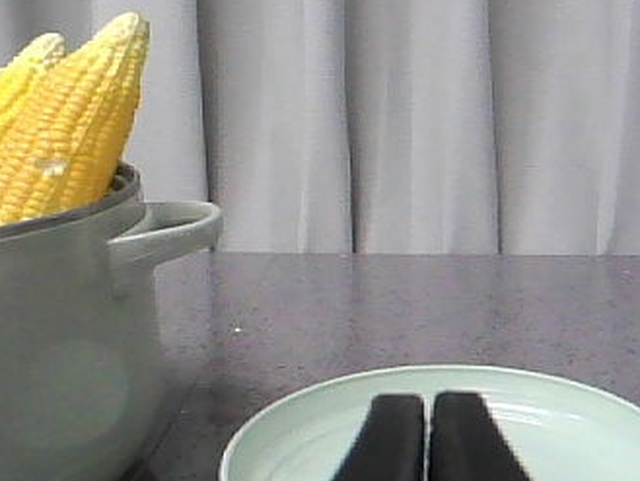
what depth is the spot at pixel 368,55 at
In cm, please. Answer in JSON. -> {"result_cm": 82.6}
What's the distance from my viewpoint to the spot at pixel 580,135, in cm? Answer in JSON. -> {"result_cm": 82.7}
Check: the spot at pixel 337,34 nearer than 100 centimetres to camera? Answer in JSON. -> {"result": true}
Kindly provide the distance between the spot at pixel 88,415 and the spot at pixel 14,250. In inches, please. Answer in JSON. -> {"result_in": 3.0}
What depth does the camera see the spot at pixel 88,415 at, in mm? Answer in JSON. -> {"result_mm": 397}
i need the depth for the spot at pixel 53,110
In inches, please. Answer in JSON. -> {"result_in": 16.9}
